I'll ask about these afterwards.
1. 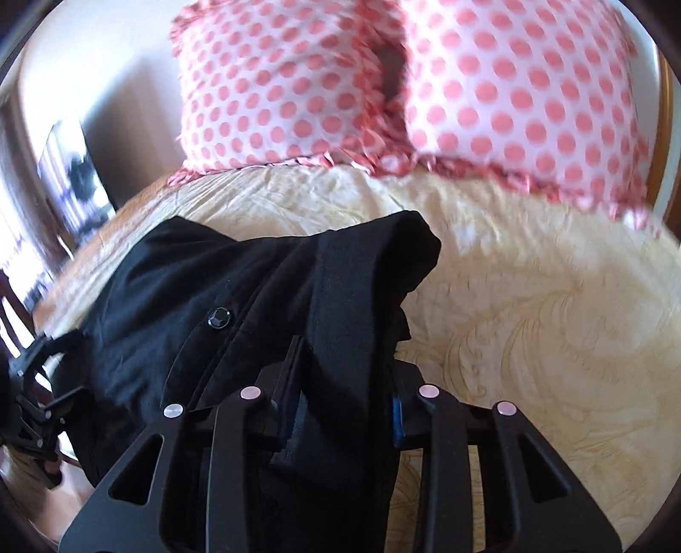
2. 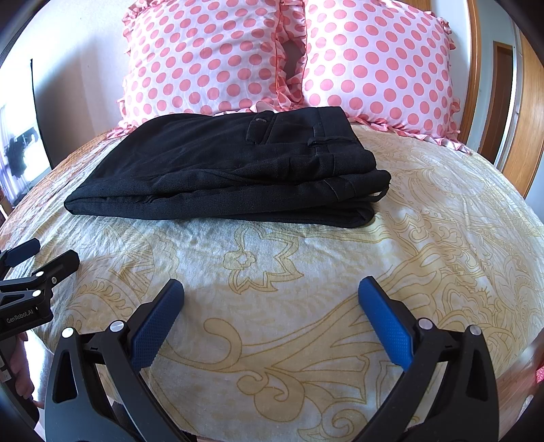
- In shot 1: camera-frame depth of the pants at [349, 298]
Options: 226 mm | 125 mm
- 125 mm
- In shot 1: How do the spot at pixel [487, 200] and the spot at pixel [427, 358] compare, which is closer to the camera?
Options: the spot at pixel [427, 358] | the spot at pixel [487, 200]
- the spot at pixel [427, 358]
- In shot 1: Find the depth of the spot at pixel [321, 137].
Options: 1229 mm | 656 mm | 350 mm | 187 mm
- 350 mm
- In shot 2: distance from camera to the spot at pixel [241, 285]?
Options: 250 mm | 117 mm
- 117 mm
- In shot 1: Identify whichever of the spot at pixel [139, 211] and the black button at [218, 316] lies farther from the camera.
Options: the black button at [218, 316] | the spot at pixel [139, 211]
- the spot at pixel [139, 211]
